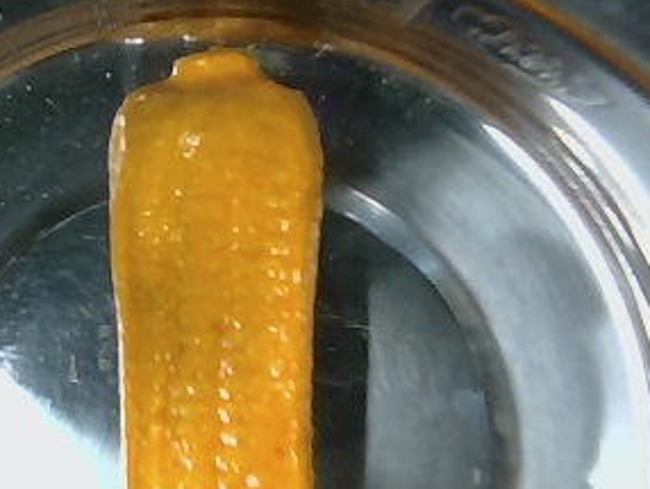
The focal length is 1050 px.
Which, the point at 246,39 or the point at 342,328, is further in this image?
the point at 342,328

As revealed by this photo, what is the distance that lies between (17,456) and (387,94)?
120 mm

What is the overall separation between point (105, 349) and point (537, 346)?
0.321 feet

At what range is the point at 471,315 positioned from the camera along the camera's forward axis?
24.9 centimetres

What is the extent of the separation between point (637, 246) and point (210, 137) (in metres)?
0.087

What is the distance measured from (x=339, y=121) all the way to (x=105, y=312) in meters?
0.070

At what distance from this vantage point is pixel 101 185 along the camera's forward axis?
0.787ft

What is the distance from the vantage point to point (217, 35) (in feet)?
0.734

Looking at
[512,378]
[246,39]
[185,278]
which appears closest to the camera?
[185,278]

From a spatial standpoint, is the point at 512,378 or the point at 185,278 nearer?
the point at 185,278

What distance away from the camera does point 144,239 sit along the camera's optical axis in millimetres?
204

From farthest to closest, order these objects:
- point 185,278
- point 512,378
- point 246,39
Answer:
point 512,378 > point 246,39 > point 185,278

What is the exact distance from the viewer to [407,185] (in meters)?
0.242

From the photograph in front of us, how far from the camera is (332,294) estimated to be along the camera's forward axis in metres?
0.248

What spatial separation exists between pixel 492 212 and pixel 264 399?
0.068m

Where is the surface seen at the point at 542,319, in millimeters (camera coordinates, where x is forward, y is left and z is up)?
(241, -47, -16)

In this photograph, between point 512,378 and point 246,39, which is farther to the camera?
point 512,378

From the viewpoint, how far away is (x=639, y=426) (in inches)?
9.16

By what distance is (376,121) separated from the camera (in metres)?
0.237

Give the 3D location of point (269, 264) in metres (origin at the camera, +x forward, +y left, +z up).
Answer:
(0.207, 0.011, -0.004)

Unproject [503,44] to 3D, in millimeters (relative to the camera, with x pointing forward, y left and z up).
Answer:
(197, -33, 37)

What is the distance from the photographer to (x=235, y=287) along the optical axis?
0.207 meters

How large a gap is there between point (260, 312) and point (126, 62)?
2.58 inches
